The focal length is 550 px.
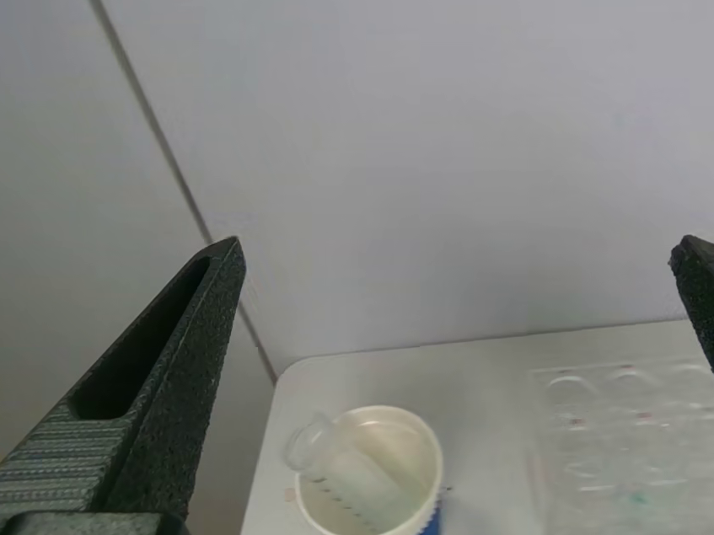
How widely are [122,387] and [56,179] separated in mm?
355

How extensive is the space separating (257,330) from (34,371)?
0.860 feet

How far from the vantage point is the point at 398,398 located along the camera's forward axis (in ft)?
1.44

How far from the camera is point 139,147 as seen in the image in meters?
0.36

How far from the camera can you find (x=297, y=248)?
1.332 ft

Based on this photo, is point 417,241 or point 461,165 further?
point 417,241

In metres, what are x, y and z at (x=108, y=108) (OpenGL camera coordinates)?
(-0.151, 0.097, -0.349)

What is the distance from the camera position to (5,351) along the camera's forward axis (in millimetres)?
552

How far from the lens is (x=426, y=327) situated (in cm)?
45.2

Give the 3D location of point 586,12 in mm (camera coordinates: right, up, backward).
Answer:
(124, 138, -281)

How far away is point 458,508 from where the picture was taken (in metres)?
0.36

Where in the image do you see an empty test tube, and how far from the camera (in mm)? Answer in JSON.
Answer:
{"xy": [340, 474], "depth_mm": 310}

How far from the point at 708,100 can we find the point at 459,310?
228mm

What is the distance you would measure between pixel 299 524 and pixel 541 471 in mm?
171

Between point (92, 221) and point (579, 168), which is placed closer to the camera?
point (579, 168)

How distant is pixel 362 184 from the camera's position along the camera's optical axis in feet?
1.20

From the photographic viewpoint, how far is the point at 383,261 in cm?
40.8

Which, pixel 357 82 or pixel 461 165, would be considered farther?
pixel 461 165
